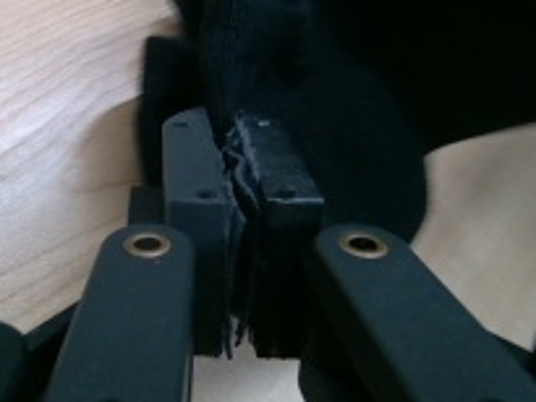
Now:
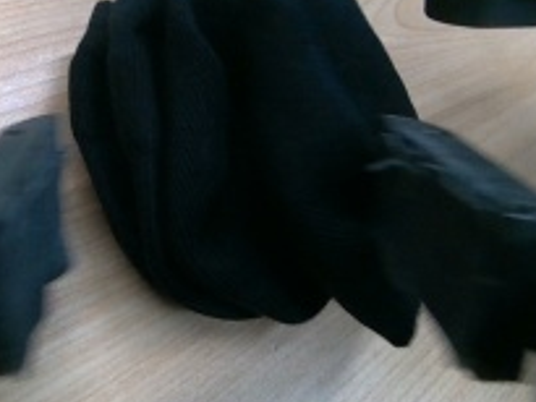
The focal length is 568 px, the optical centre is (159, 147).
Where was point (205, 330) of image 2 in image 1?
hidden
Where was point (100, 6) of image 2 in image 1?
out of view
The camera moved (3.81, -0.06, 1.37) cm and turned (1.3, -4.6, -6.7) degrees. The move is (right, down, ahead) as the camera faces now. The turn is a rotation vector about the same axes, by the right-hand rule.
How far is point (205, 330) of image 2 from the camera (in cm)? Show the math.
In image 1: hidden, so can't triangulate
Depth ≈ 12.1 cm
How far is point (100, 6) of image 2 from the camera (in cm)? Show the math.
In image 1: out of view, so can't triangulate
Depth ≈ 13.8 cm
